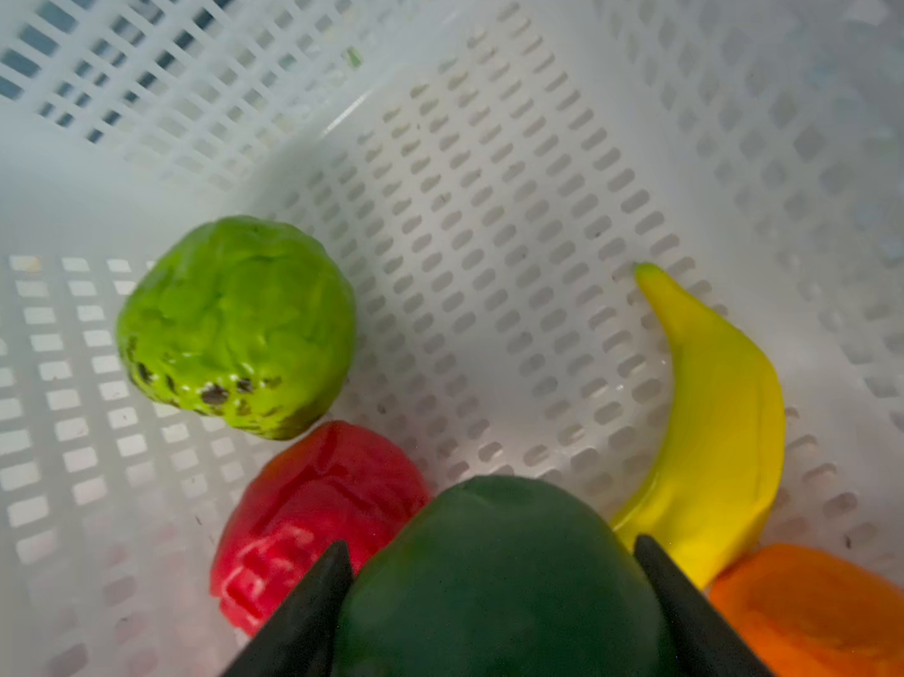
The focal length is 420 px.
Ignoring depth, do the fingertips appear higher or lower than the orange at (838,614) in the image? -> higher
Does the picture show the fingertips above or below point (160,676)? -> above
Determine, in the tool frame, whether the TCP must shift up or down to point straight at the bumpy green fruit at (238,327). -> up
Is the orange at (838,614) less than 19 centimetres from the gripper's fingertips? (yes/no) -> yes
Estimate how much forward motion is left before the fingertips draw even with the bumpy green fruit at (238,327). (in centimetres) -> 5.5 centimetres
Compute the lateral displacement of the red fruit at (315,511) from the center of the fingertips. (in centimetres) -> 4.8 centimetres left
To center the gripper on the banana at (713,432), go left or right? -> right
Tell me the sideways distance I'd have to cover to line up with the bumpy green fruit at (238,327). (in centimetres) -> 7.7 centimetres left
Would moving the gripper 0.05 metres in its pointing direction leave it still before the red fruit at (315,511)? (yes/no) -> no
